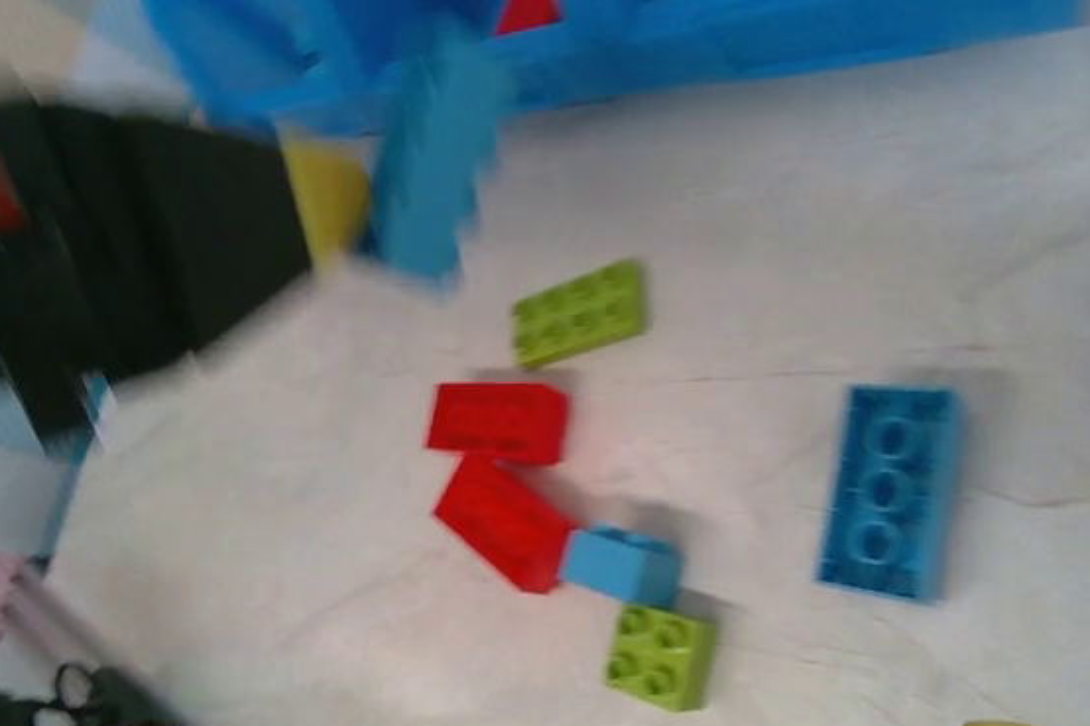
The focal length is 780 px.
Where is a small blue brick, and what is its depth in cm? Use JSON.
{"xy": [626, 565], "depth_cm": 26.8}
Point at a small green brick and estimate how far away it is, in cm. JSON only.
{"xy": [595, 309], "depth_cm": 32.8}
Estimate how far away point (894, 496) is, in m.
0.231
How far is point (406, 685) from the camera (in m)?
0.362
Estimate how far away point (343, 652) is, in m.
0.393
